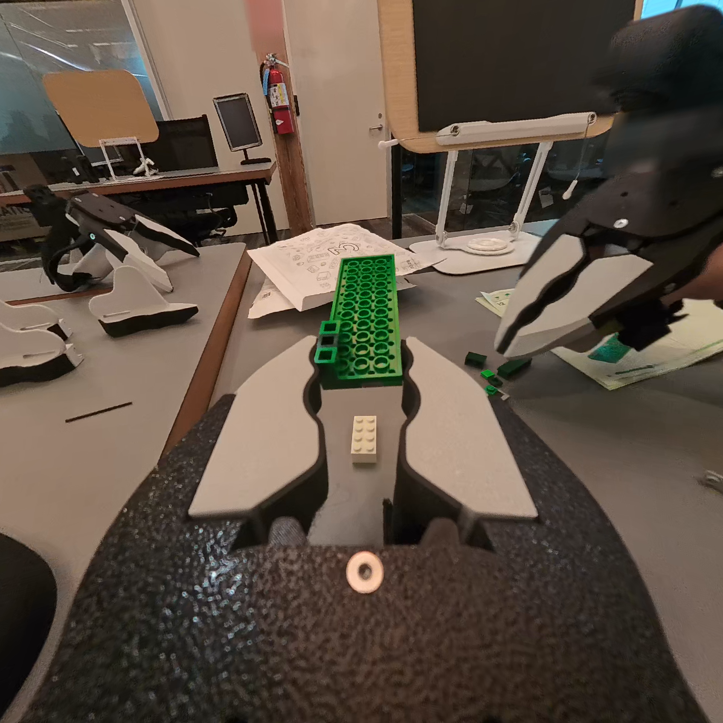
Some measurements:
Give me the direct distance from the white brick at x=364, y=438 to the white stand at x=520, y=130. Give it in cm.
~43.9 centimeters
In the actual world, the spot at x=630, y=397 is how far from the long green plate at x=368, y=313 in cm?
~21.8 centimeters
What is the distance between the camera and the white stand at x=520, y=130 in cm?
~38.5 centimeters
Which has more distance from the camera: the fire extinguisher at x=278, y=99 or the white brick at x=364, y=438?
the fire extinguisher
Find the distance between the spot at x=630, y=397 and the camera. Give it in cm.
~22.5 centimeters
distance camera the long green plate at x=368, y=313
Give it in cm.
~14.3 centimeters
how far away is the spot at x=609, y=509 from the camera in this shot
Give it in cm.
~16.2 centimeters
